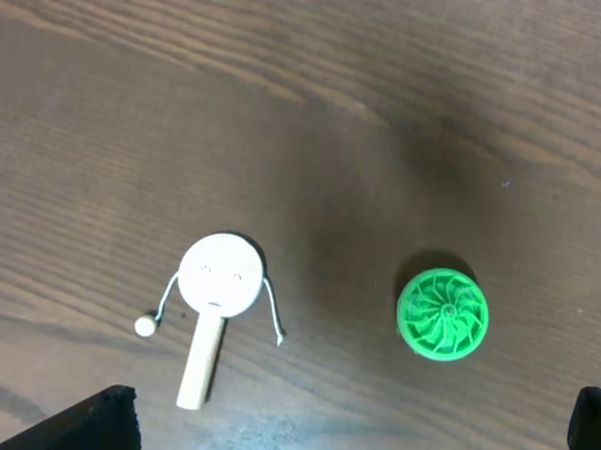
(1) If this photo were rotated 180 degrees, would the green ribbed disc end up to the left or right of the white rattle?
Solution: left
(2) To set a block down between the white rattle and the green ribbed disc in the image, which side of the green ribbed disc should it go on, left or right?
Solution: left
